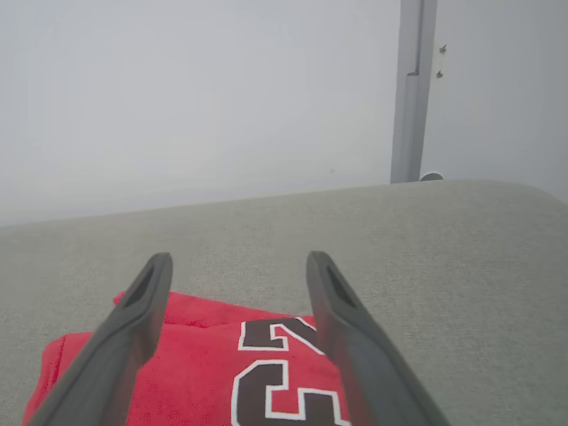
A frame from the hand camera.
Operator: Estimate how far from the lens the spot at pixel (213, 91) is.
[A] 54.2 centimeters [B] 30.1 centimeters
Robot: [A] 54.2 centimeters
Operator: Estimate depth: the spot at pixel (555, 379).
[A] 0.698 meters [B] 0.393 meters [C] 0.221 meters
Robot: [C] 0.221 meters
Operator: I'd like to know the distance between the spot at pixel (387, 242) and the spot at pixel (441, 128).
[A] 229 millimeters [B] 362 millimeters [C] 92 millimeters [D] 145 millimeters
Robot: [B] 362 millimeters
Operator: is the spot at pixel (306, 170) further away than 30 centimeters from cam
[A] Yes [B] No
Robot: [A] Yes
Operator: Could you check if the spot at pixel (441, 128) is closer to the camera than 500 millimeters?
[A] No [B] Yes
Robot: [A] No
